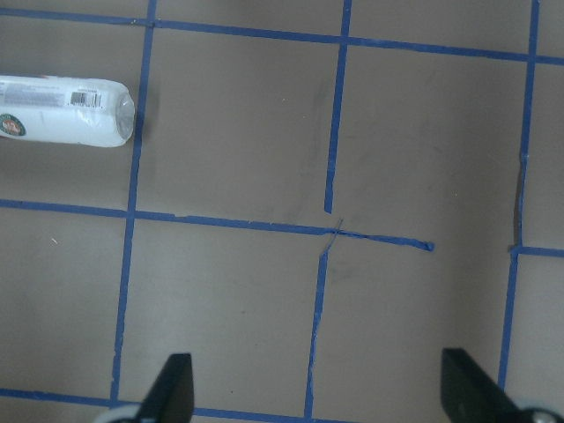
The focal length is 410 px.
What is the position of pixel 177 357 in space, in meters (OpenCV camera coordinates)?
(-0.036, 0.049, 0.140)

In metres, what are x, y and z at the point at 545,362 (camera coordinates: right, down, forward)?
(0.329, 0.187, 0.509)

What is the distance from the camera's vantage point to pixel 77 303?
1.672 feet

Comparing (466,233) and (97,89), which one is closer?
(97,89)

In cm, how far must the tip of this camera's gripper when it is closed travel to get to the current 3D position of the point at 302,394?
38.8

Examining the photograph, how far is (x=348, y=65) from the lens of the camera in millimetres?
508

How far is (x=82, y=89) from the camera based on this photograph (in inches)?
17.37

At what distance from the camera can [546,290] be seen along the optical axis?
509 mm

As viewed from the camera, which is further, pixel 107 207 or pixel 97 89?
pixel 107 207

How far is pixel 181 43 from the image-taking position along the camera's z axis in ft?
1.669

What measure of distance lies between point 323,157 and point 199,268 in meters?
0.207

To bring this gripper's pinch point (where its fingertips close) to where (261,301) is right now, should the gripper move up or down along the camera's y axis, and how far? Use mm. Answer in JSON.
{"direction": "down", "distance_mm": 53}

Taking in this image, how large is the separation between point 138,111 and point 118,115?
0.055 m

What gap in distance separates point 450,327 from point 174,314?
0.344 metres

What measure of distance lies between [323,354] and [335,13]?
0.425 meters

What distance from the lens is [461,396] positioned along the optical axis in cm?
12.9

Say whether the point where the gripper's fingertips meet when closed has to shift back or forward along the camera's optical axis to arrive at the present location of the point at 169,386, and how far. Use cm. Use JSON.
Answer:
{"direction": "back", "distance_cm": 4.0}

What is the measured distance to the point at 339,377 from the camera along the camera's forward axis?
20.06 inches

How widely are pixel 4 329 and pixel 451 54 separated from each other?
655mm

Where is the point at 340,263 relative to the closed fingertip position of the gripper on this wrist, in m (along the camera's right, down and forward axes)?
(0.059, 0.006, 0.349)

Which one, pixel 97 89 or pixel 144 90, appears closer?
pixel 97 89

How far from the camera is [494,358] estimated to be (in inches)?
20.05

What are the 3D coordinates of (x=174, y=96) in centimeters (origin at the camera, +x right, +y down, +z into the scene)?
(-13.4, -14.5, 50.9)

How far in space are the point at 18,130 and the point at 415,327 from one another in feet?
1.712

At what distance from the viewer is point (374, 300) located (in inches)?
20.05
